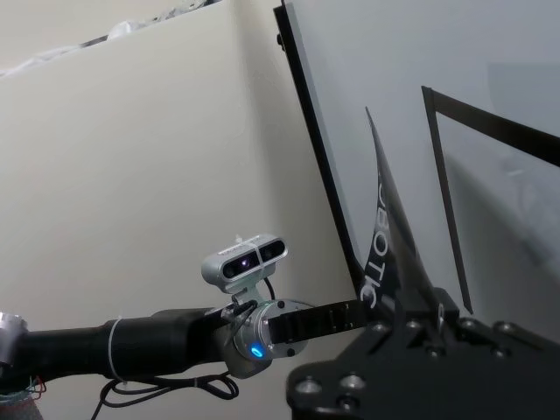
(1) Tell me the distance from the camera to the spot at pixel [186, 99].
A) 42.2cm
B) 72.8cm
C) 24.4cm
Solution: B
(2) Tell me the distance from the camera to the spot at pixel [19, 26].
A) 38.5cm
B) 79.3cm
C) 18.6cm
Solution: B
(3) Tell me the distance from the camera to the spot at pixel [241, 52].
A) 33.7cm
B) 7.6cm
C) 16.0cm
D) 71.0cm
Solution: D
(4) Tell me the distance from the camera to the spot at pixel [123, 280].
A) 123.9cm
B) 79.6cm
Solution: B
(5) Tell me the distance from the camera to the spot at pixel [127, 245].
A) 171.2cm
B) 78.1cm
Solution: B
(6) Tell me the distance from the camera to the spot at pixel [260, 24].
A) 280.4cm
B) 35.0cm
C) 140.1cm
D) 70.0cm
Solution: D
